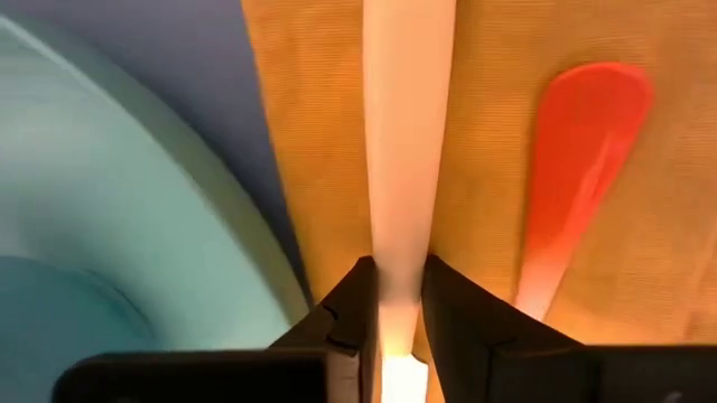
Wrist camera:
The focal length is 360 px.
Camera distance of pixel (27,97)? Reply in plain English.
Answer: That's 124 mm.
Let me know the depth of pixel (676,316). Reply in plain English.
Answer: Maybe 94 mm.
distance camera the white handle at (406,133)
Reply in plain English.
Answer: Close to 85 mm.
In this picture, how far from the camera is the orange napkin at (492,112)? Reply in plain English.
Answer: I'd estimate 84 mm.
